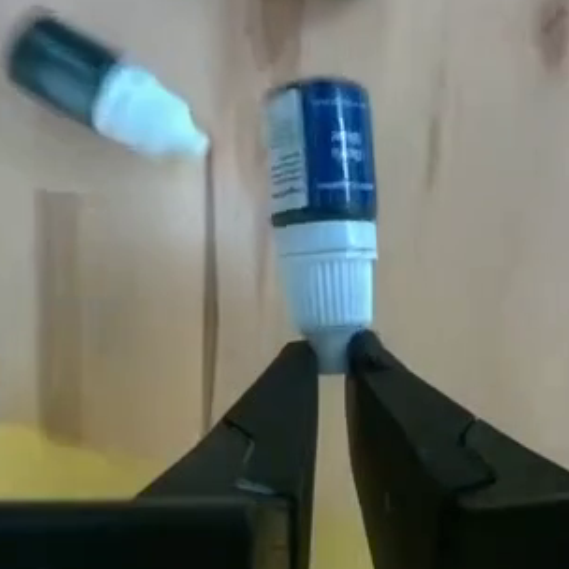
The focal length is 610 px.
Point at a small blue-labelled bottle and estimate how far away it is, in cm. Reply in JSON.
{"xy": [317, 109], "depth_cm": 11.0}
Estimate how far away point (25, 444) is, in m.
0.162
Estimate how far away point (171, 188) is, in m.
0.154
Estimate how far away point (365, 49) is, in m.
0.148
